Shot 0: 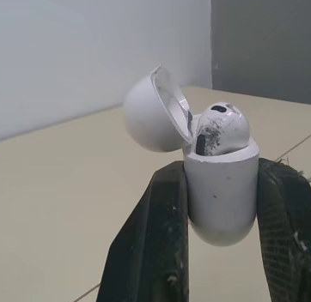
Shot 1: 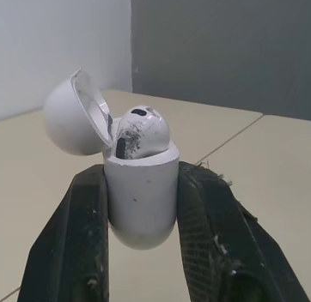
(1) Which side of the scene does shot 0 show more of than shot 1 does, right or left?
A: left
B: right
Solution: A
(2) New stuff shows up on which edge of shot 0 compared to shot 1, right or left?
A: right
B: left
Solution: B
